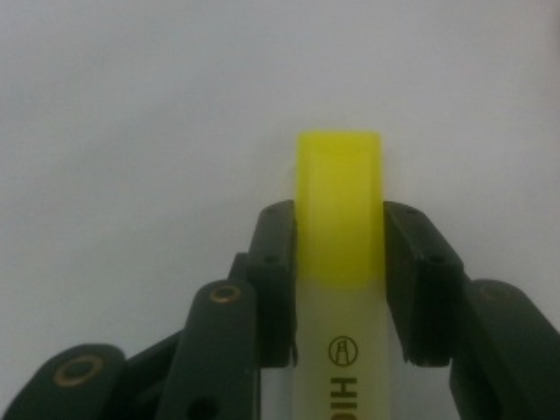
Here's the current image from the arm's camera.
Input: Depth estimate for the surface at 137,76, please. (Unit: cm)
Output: approximately 12.8 cm
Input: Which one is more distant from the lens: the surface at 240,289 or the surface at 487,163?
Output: the surface at 487,163
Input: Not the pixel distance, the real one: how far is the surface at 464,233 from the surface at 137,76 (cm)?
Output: approximately 11.8 cm
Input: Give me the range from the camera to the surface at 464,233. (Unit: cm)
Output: approximately 11.6 cm
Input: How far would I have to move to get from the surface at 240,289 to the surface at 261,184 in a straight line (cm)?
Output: approximately 5.6 cm
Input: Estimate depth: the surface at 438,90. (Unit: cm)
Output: approximately 12.6 cm
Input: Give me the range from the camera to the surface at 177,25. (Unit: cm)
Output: approximately 13.2 cm
